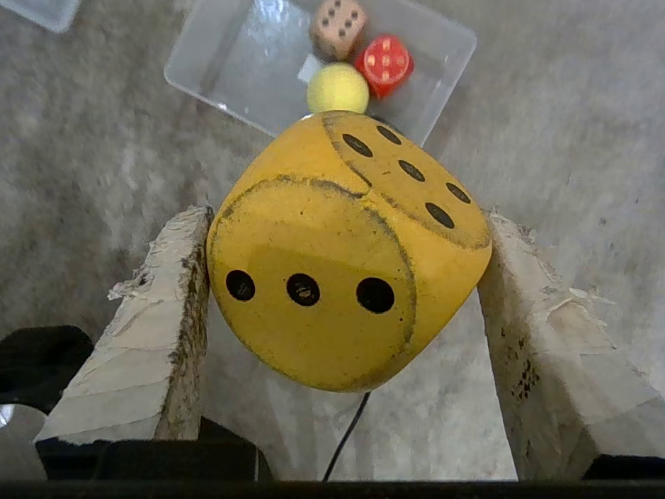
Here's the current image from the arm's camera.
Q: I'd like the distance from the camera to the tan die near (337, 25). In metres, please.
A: ~0.462 metres
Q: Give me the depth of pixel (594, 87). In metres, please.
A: ~0.521 metres
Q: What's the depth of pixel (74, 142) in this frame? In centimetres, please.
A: ~52.0 centimetres
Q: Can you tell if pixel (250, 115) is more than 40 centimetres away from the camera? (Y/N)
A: Y
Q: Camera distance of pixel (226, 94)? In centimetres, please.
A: ~51.6 centimetres
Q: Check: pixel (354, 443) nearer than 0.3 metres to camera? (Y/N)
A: N
